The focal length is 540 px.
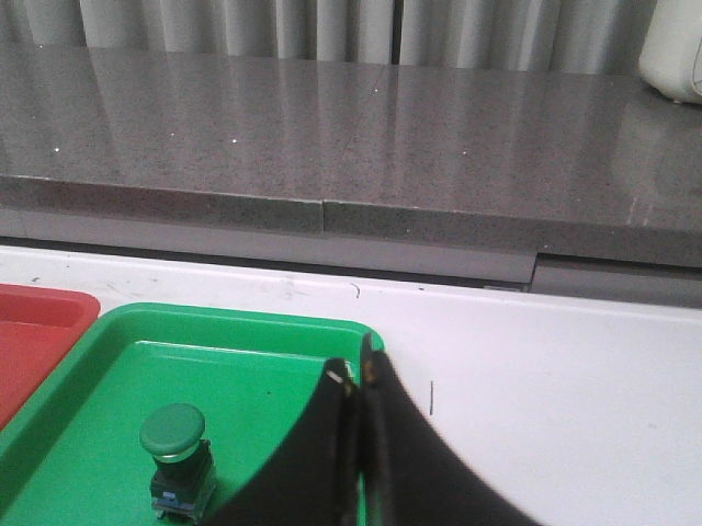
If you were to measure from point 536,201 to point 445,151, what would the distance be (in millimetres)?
152

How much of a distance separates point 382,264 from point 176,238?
235 mm

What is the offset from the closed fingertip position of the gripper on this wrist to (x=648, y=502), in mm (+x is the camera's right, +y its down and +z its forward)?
(205, 142, 259)

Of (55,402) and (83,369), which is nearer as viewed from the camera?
(55,402)

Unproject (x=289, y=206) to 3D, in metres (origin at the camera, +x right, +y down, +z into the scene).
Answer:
(-0.061, -0.045, 0.558)

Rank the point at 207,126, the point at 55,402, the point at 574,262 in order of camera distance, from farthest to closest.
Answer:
the point at 207,126, the point at 574,262, the point at 55,402

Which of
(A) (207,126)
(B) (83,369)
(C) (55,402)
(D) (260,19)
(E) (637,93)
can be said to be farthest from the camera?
(D) (260,19)

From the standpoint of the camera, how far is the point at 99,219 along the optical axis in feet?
2.008

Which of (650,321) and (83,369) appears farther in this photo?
(650,321)

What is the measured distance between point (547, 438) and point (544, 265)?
0.668 ft

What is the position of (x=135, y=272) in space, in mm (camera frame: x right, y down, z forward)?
(-235, 24, 601)

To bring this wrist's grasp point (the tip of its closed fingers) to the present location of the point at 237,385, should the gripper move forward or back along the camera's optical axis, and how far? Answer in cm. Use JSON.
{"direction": "forward", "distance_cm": 34.0}

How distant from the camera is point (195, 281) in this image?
0.589m

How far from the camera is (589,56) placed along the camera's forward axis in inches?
40.05

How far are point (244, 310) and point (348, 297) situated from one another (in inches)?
4.77

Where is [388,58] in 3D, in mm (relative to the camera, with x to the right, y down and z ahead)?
(79, -370, 1046)

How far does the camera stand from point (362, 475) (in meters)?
0.100

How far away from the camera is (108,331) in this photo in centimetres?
48.0

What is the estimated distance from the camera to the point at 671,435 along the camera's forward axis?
16.70 inches

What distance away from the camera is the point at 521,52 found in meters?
1.012

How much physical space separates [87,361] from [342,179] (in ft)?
1.011

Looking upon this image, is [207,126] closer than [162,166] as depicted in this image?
No

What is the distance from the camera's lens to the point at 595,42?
1.003 metres

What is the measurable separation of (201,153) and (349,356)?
32.0 cm

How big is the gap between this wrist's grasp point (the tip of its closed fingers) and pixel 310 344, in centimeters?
37.2

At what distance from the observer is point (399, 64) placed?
3.495ft

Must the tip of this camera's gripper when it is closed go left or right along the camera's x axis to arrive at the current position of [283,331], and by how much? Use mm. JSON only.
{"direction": "left", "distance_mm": 60}
